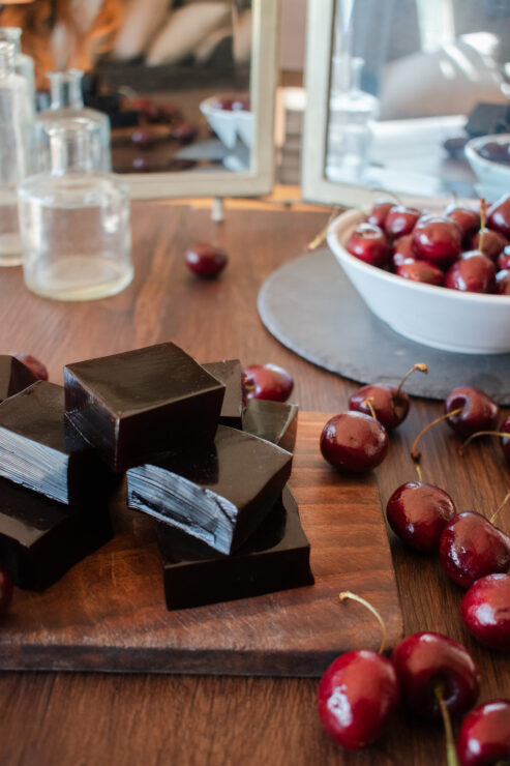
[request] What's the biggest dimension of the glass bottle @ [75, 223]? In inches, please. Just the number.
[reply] 3.3
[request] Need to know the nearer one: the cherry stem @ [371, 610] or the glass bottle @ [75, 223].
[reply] cherry stem
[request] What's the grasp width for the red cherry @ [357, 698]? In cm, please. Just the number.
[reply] 2.2
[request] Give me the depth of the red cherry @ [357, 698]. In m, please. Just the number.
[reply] 0.322
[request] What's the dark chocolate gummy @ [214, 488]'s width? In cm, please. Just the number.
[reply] 3.8
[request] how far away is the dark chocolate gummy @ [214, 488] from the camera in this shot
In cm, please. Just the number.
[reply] 34.8
